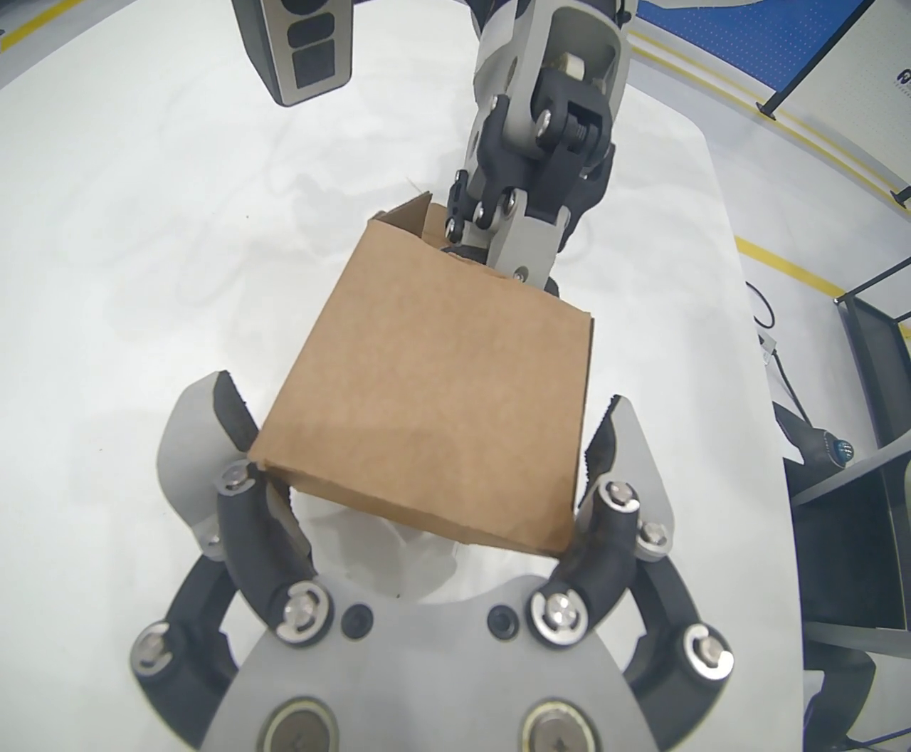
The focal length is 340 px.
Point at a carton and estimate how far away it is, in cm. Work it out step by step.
Location: (440, 334)
Endpoints: (318, 318), (579, 454)
Size in the image = sqrt((579 - 318)**2 + (454 - 318)**2) = 294 px
Physical size ~ 8.3 cm
Depth = focal length * physical size / size in the image = 340 * 8.3 / 294 = 9.6 cm
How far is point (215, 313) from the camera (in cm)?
16.6
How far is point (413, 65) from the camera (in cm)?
29.3
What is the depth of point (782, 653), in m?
0.171
